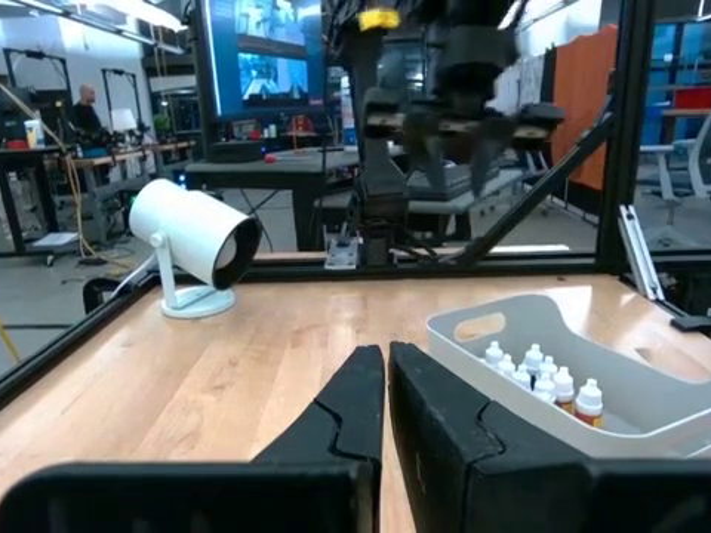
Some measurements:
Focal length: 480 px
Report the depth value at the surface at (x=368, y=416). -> In camera coordinates, the surface at (x=368, y=416) has a depth of 7.0cm.
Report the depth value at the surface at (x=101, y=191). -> In camera coordinates, the surface at (x=101, y=191) has a depth of 345.0cm.
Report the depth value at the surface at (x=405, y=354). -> In camera coordinates, the surface at (x=405, y=354) has a depth of 9.8cm.
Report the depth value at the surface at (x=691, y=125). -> In camera coordinates, the surface at (x=691, y=125) has a depth of 340.4cm.
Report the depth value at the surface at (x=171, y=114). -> In camera coordinates, the surface at (x=171, y=114) has a depth of 416.5cm.
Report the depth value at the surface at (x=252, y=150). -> In camera coordinates, the surface at (x=252, y=150) has a depth of 136.8cm.
